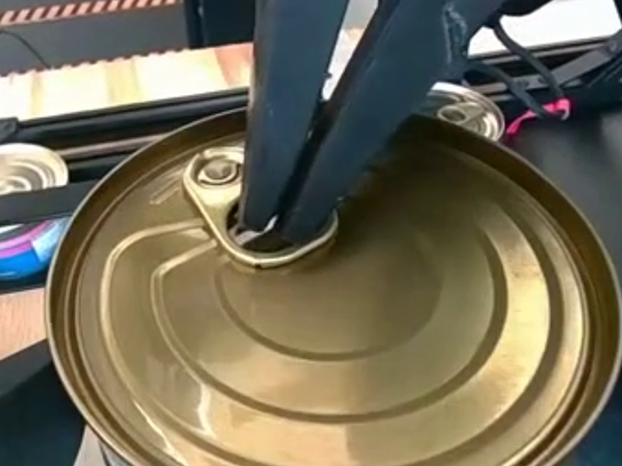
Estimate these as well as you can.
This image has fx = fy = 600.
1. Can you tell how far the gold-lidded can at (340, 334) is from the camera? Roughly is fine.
10 cm
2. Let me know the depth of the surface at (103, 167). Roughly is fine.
42 cm
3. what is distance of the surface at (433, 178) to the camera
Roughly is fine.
11 cm
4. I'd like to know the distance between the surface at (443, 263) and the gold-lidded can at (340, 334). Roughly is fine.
2 cm
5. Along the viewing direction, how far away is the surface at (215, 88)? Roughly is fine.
50 cm
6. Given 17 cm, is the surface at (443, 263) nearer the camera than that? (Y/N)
Y
